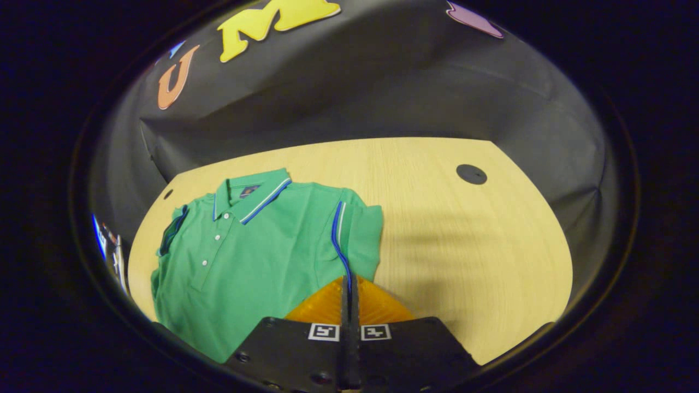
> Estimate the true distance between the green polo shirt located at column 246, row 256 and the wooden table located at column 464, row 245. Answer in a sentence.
Measured point to point, the green polo shirt located at column 246, row 256 and the wooden table located at column 464, row 245 are 244 mm apart.
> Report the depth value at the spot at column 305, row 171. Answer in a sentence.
Looking through the camera, the spot at column 305, row 171 is about 287 mm away.
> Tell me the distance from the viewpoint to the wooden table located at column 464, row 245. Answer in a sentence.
In camera coordinates, the wooden table located at column 464, row 245 has a depth of 154 mm.
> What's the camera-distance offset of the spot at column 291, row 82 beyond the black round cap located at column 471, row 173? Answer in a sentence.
The front-to-back separation from the black round cap located at column 471, row 173 back to the spot at column 291, row 82 is 43 mm.
